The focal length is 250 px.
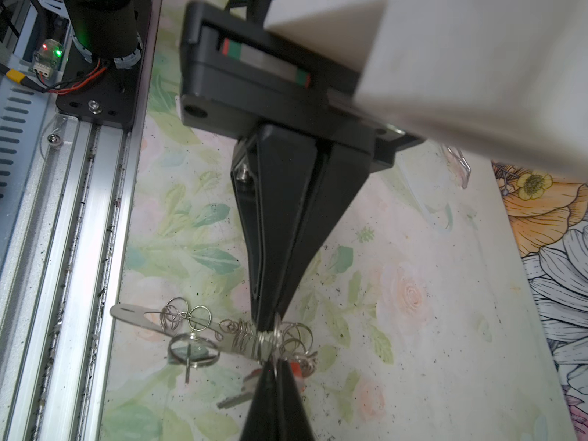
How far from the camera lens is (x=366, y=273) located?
0.36 metres

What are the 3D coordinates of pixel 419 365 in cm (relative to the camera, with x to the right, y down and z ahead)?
(17.2, 18.9, 34.7)

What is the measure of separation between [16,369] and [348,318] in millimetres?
328

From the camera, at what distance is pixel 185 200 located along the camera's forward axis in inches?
10.95

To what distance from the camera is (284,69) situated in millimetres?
86

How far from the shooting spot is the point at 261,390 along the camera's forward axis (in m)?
0.07

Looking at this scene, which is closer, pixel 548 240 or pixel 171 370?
pixel 171 370

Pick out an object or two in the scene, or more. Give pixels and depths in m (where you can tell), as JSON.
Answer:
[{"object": "keys", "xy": [242, 397], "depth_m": 0.227}, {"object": "edge-on keyring", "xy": [136, 311]}]

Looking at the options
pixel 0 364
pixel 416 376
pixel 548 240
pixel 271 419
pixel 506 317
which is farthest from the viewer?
pixel 548 240

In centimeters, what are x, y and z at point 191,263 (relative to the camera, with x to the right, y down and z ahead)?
(-11.3, 4.5, 25.9)

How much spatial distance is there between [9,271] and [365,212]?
0.41 meters

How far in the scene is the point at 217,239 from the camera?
0.28 m

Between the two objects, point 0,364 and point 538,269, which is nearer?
point 0,364

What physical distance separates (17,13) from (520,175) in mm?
888

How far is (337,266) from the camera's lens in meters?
0.34

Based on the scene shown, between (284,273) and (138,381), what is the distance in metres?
0.21

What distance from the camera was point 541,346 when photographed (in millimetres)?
483

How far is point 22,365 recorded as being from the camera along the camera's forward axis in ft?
0.58
